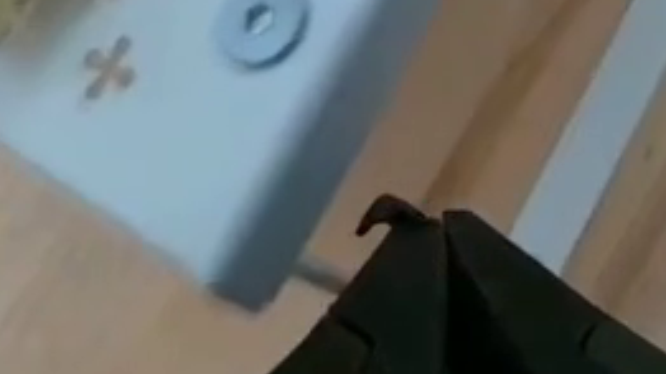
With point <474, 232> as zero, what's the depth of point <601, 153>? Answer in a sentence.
The depth of point <601, 153> exceeds that of point <474, 232> by 3.8 inches.
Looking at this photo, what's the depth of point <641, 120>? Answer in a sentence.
Point <641, 120> sits 7.7 inches from the camera.
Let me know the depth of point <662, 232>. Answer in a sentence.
Judging by eye, point <662, 232> is 7.4 inches from the camera.
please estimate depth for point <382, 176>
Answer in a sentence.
Seen from the camera, point <382, 176> lies at a depth of 8.7 inches.
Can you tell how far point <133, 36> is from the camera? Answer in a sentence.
From the lens, point <133, 36> is about 3.6 inches away.
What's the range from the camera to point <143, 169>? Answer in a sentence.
From the viewpoint of this photo, point <143, 169> is 3.4 inches away.
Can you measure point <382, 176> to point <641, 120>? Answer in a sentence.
The straight-line distance between point <382, 176> and point <641, 120> is 2.6 inches.
